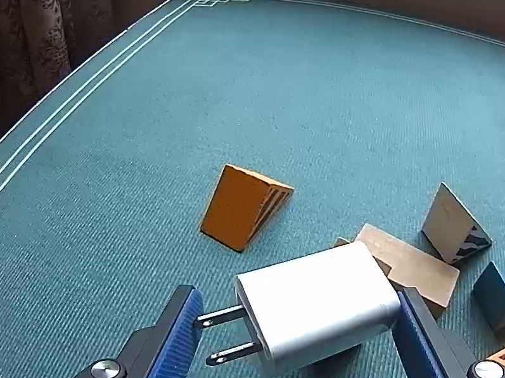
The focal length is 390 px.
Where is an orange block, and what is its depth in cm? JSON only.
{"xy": [246, 197], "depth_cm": 21.1}
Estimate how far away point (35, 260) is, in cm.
18.8
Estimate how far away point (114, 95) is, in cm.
31.3
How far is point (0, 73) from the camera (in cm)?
66.2
